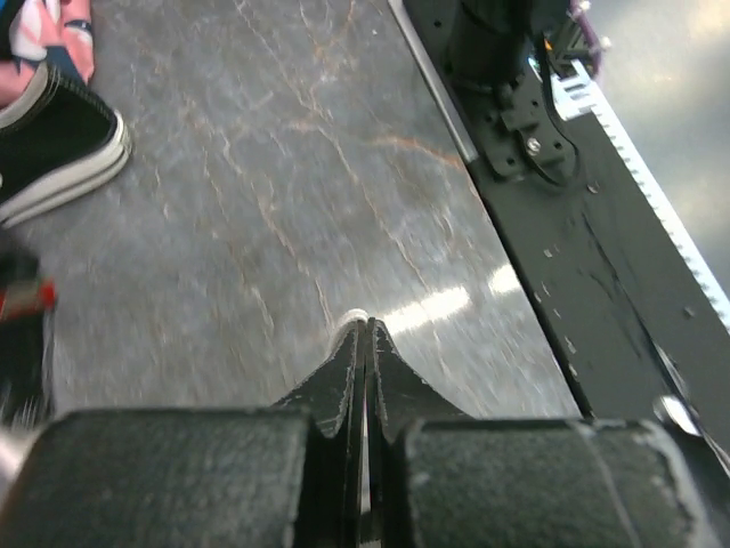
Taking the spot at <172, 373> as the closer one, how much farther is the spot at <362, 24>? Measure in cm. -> 8.7 cm
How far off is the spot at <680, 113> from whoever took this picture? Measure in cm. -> 36.1 cm
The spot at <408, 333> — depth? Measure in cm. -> 30.9 cm
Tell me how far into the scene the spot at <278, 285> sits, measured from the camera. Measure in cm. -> 31.8 cm
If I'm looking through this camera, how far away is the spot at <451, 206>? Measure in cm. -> 33.7 cm
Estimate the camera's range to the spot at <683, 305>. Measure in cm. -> 31.3 cm
